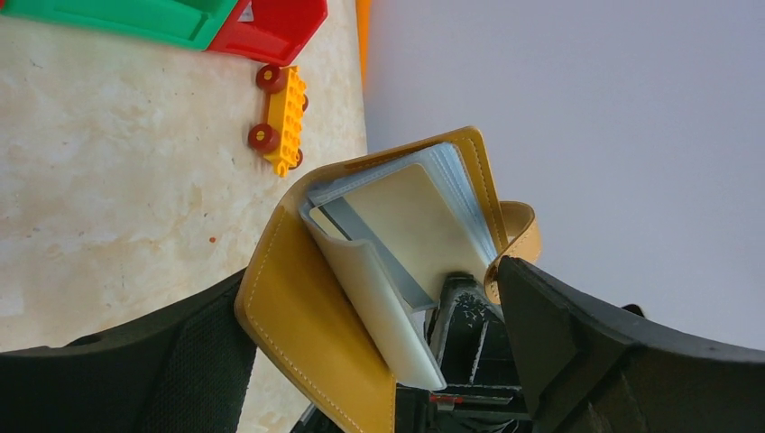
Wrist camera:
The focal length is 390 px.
The separation between the fingertips and the toy seen at 274,134 measures 26.5cm.
